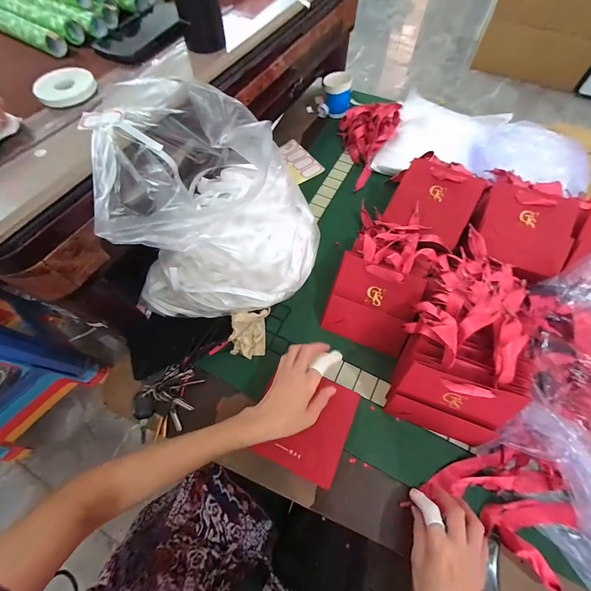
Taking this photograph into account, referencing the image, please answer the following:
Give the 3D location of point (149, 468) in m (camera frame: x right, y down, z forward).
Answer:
(-0.172, 0.204, 0.347)

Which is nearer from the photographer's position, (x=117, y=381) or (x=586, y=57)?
(x=117, y=381)

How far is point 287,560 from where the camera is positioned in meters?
0.479

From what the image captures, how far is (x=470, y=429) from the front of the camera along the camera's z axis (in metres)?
0.396

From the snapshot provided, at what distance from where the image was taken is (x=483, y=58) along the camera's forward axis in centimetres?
171.2

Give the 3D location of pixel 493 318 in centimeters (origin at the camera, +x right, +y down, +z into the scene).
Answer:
(25.7, 2.9, 38.1)

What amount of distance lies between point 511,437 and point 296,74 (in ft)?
2.487

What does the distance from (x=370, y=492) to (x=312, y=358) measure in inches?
8.23

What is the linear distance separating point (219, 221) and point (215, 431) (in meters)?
0.278

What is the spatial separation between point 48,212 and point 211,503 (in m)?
0.479

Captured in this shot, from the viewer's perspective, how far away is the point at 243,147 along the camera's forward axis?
0.334m

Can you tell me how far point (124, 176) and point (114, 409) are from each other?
41.3cm

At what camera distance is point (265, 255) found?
1.347 feet

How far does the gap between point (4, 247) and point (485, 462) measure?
65.5 centimetres

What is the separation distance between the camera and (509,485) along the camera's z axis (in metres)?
0.396

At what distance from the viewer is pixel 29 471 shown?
0.880 metres

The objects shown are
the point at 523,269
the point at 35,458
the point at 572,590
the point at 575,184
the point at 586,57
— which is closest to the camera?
the point at 572,590

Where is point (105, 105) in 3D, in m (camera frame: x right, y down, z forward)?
(-0.249, -0.249, 0.385)

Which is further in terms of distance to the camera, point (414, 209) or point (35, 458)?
point (35, 458)

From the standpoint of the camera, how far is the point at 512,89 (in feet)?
5.022

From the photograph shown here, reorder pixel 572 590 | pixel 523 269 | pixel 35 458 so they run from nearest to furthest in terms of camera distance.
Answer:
pixel 572 590 < pixel 523 269 < pixel 35 458

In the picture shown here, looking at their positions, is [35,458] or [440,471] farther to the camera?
[35,458]

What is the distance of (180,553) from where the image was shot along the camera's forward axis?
433mm
